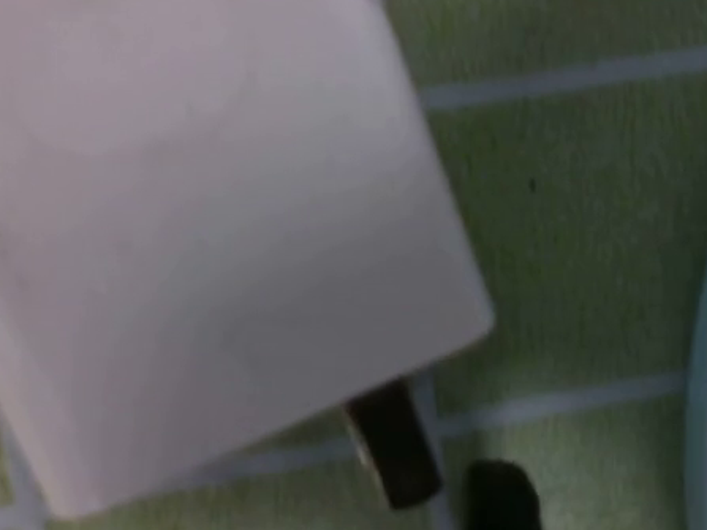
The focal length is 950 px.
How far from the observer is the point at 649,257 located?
113mm

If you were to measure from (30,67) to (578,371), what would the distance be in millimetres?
71

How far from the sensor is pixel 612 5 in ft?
0.356

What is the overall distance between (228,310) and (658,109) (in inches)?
2.38

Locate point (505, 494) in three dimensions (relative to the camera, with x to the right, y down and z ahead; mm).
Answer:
(16, 24, 99)

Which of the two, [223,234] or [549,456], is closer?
[223,234]

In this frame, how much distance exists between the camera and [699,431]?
0.373ft

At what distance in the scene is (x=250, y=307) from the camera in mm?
78

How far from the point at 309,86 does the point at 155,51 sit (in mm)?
12

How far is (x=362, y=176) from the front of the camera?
7.9cm

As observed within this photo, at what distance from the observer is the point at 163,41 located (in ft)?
0.244

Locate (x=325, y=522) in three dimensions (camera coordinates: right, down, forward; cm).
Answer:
(-0.3, 3.0, 11.1)

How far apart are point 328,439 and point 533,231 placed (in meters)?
0.034

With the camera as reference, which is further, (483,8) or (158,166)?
(483,8)

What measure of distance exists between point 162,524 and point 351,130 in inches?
2.13

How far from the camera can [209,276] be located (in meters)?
0.077

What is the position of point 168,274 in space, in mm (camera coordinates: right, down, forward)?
(-15, 1, 77)

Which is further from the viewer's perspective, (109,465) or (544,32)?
(544,32)

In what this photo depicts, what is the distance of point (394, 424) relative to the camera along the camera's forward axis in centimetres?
9.2

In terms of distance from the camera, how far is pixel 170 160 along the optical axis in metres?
0.076
